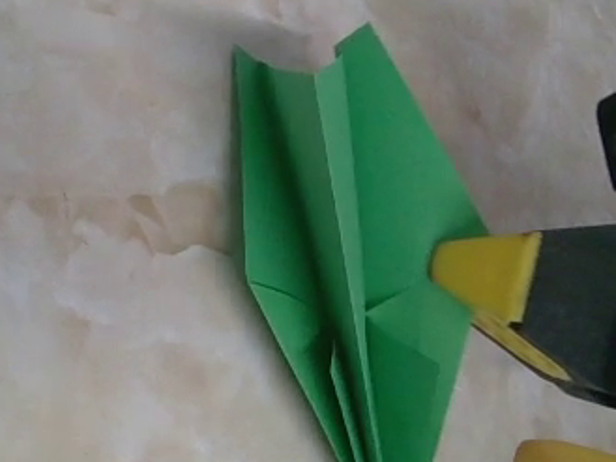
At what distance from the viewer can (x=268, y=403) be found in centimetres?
26.6

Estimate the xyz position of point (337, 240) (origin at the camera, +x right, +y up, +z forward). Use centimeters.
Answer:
(1.0, -0.3, 25.9)

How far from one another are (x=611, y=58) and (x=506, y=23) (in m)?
0.160

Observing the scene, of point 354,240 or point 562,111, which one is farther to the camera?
point 562,111

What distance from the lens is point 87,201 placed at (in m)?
0.228

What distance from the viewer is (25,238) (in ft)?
0.688

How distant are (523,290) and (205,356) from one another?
11.1cm

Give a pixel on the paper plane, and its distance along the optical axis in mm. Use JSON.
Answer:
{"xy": [349, 238], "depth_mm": 259}

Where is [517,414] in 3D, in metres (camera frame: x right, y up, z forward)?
(0.104, -0.092, 0.384)

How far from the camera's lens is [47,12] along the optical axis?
229mm

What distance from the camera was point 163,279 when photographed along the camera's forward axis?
0.243 m

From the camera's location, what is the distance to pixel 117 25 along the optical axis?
0.817 ft

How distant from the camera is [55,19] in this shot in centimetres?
23.1

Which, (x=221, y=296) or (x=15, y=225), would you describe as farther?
(x=221, y=296)

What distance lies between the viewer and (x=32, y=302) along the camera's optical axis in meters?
0.208

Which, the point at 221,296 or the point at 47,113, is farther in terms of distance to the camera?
the point at 221,296

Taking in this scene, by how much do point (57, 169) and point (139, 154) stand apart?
0.106 feet

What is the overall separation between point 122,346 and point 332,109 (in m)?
0.105
